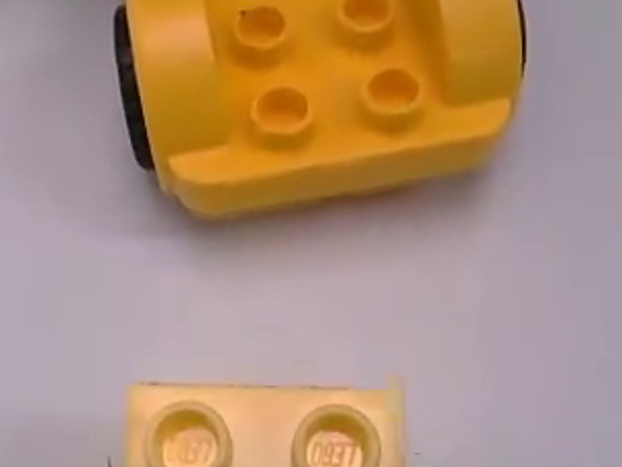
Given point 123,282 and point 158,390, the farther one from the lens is point 123,282.
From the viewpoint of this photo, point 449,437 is 11.6cm away.
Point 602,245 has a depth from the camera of 13.1cm.
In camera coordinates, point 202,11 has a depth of 11.2cm.
